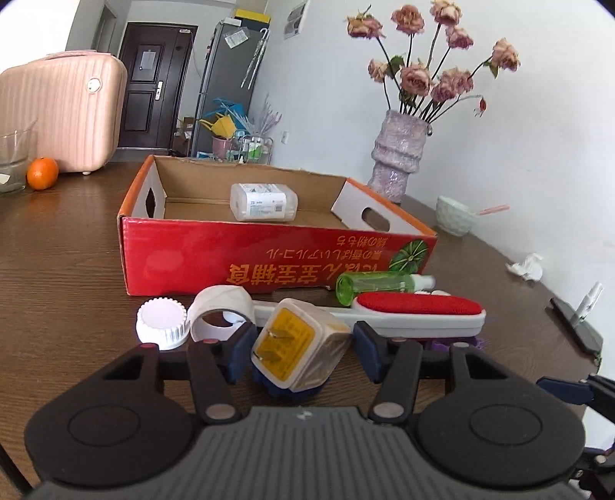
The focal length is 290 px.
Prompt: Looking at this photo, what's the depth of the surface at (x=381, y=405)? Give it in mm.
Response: 62 millimeters.

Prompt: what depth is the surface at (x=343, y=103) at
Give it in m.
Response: 1.301 meters.

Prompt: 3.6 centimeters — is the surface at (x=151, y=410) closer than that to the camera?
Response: No.

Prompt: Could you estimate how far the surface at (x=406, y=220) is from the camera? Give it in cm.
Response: 36.4 centimeters.

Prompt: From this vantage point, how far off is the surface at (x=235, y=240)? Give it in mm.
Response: 216 millimeters.

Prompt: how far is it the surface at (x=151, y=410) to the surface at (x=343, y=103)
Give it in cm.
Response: 150.7 centimeters.

